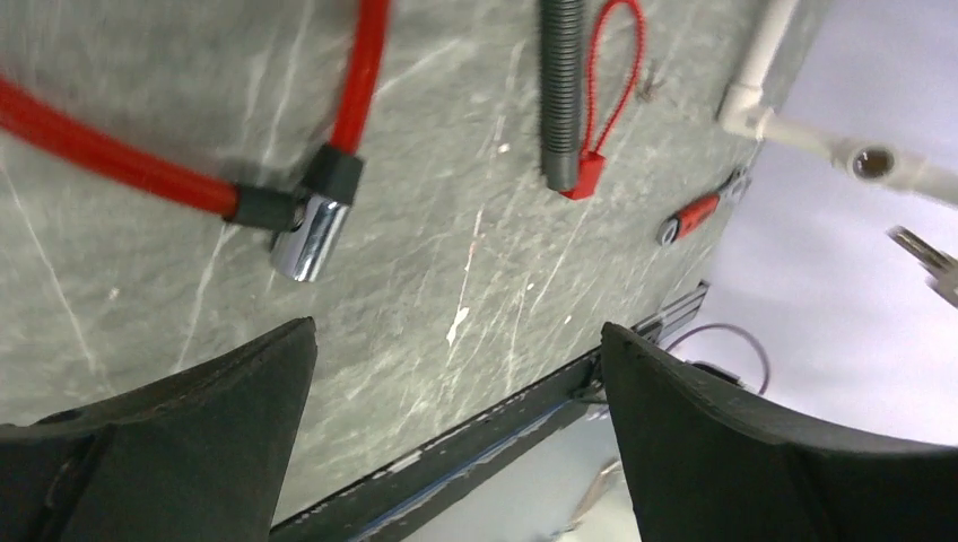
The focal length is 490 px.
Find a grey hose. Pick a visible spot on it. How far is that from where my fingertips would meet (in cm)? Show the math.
Where the fingertips would meet: at (457, 331), depth ≈ 14.9 cm
Grey hose: at (564, 45), depth ≈ 27.6 cm
Ahead = object depth - fingertip depth = 27.6 - 14.9 = 12.7 cm
Right of the fingertips ≈ 5.5 cm
Down from the fingertips ≈ -14.7 cm
Total distance = sqrt(ahead^2 + right^2 + down^2) = sqrt(12.7^2 + 5.5^2 + (-14.7)^2) = 20.2 cm
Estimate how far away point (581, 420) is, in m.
0.694
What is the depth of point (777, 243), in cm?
78.4
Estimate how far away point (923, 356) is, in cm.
68.6
